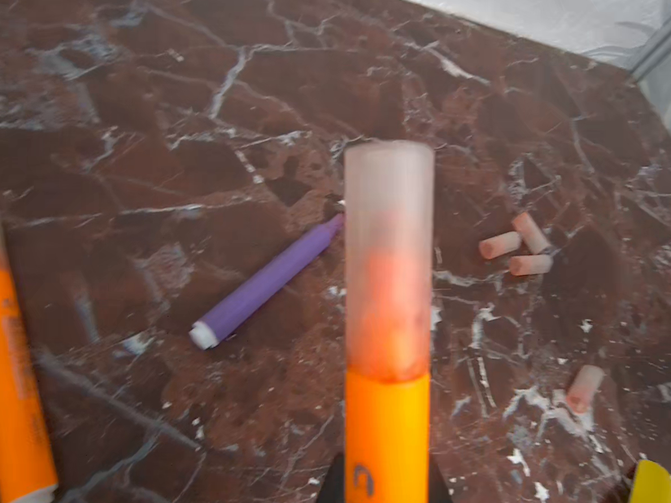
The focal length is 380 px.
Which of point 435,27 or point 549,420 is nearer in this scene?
point 549,420

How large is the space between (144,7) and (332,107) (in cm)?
15.4

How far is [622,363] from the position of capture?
0.968 ft

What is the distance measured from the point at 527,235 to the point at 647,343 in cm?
15.0

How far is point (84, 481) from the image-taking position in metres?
0.17

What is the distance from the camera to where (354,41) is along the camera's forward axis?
15.07 inches

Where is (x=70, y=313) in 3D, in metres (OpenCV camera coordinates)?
(-0.126, 0.029, 0.204)

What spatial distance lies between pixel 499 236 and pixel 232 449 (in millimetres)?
240

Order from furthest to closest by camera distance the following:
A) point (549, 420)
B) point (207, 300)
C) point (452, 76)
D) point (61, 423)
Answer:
1. point (452, 76)
2. point (549, 420)
3. point (207, 300)
4. point (61, 423)

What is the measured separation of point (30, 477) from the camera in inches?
6.43

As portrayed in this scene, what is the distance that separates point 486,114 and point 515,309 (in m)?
0.22

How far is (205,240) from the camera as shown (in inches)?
9.46

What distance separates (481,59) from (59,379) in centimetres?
48.5

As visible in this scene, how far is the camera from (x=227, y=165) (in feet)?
0.89

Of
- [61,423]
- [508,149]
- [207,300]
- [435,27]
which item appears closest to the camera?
[61,423]

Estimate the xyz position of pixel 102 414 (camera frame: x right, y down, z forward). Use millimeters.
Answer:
(-104, 69, 188)

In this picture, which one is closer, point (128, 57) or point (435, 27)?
point (128, 57)

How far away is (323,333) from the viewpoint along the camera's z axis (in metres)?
0.23

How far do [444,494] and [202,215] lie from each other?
21.4 cm

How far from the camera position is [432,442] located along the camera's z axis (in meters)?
0.22

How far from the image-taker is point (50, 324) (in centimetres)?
20.0

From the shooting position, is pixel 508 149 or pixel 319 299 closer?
pixel 319 299

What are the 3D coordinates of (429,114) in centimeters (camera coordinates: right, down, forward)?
(9.5, -12.6, 36.8)
